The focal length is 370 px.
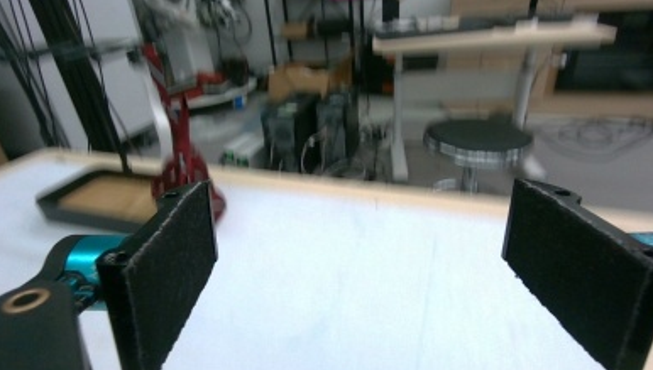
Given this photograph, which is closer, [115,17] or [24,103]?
[24,103]

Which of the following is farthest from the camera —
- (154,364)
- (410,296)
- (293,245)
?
(293,245)

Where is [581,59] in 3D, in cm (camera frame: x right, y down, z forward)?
(148.9, -73.3, 215.9)

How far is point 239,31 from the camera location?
3349mm

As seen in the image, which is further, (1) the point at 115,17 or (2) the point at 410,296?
(1) the point at 115,17

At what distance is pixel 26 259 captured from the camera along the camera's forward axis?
1.253 ft

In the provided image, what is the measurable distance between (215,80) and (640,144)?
283.3cm

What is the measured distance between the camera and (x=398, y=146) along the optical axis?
1933 millimetres

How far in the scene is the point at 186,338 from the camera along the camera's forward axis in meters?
0.281

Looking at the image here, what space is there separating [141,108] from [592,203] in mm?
2582

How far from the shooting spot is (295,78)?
269.3 cm

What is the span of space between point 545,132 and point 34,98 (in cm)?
242.0

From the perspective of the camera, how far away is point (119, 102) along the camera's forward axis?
2.271 meters

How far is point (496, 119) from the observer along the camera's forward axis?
4.037 feet

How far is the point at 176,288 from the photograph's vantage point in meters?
0.078

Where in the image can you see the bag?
[183, 157]

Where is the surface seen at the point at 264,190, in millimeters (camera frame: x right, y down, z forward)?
(-80, 7, 474)

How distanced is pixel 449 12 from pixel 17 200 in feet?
7.986
